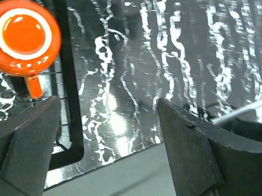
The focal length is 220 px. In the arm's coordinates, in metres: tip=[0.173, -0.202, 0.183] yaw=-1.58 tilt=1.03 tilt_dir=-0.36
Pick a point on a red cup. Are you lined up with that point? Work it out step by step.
Red cup: pixel (19, 37)
Spot straight below the gripper: (48, 97)
Offset right in the picture ≈ -0.050 m
Offset up in the picture ≈ 0.060 m
Picture right, in the arm's axes = (cos(yaw), sin(yaw)) = (cos(-1.58), sin(-1.58)) = (-0.009, -1.000)
Picture up, in the arm's axes = (-sin(yaw), cos(yaw)) = (1.000, -0.009)
Move = offset right × picture right + offset up × picture up = -0.050 × (-0.009, -1.000) + 0.060 × (1.000, -0.009) = (0.060, 0.049) m
Goal = tip + move = (0.173, -0.202) + (0.060, 0.049) = (0.233, -0.153) m
Length of the move = √(0.060² + 0.049²) = 0.077 m
Lined up (within 0.02 m)? 0.077 ≥ 0.02, so no
